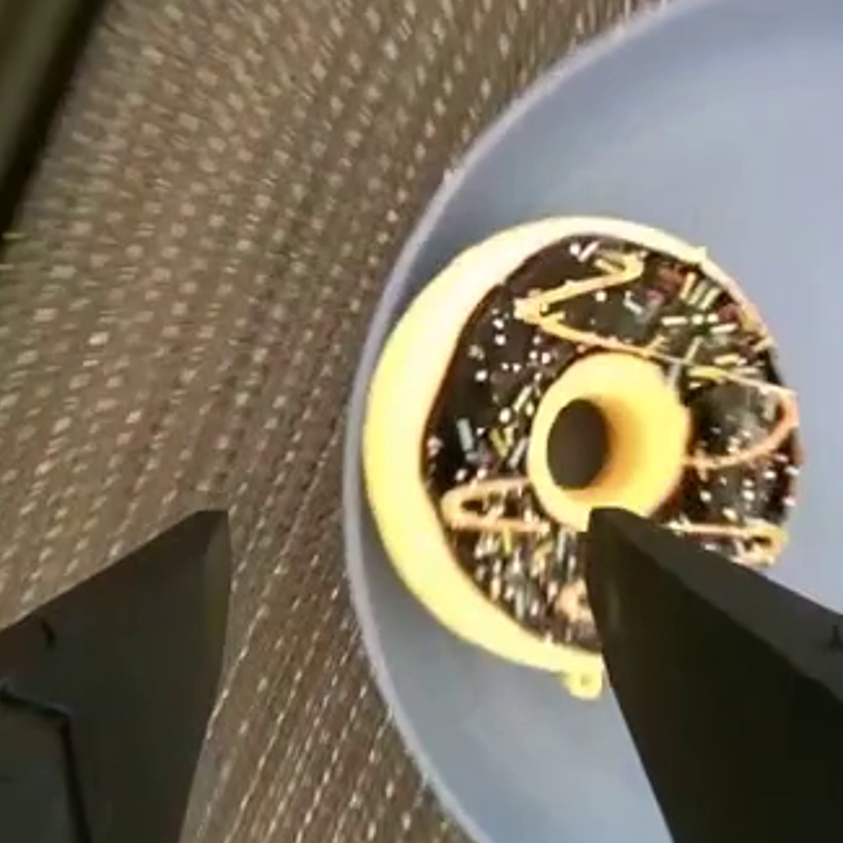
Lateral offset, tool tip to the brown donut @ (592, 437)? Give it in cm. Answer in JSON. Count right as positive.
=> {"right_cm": 3.6}
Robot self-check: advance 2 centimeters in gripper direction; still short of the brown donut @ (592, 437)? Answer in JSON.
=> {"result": true}
